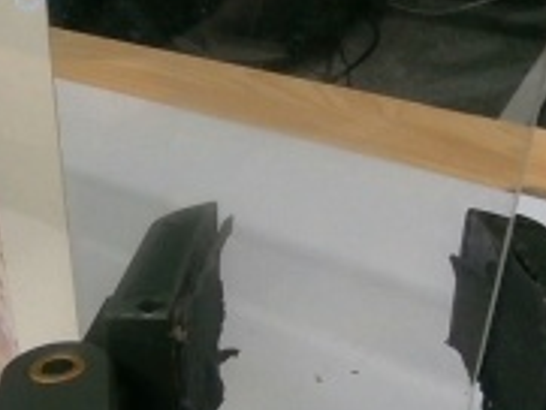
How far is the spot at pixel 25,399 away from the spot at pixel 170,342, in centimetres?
That's roughly 1.7 centimetres.
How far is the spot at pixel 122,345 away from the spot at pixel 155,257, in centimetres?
That's roughly 1.6 centimetres.
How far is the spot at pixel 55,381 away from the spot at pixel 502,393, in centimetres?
That's roughly 5.7 centimetres.
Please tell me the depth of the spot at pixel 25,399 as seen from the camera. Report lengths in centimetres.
It's 6.5 centimetres away.
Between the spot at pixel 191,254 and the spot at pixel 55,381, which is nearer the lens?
That would be the spot at pixel 55,381.
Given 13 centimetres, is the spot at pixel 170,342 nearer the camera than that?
yes
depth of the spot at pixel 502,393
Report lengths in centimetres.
Somewhere near 8.6 centimetres.
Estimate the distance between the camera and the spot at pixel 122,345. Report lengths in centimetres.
I'd estimate 7.5 centimetres.
